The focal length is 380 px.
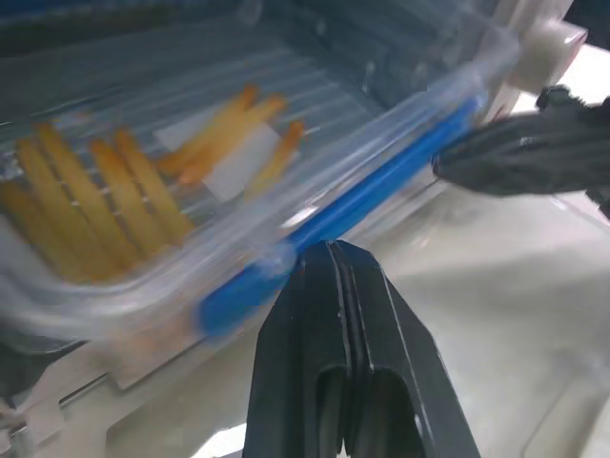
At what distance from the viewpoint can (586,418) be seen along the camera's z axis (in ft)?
0.495

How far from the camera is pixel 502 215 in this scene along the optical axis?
227 millimetres

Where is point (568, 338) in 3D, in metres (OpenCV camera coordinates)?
(0.124, 0.051, 0.175)

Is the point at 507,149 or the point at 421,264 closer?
the point at 507,149

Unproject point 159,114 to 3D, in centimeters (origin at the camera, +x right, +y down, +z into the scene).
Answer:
(-7.7, -6.1, 19.8)

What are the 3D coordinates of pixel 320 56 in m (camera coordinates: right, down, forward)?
(0.011, -0.122, 0.262)

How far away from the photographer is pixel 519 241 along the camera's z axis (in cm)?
21.3

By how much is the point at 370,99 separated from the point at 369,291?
0.646 ft

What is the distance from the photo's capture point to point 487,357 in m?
0.167

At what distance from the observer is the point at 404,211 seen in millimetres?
198

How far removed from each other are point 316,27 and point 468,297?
0.205 meters

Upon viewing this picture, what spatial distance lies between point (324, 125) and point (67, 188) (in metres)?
0.134

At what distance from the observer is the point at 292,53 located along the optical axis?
0.262 m

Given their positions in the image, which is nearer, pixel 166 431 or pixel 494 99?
pixel 166 431

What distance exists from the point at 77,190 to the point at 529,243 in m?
0.235

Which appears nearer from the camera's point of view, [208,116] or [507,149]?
[507,149]

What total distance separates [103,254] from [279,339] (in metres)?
0.118

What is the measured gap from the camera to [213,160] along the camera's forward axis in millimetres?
186

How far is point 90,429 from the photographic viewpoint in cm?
12.5

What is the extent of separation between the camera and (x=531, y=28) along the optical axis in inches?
6.84

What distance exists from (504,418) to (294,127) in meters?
0.170
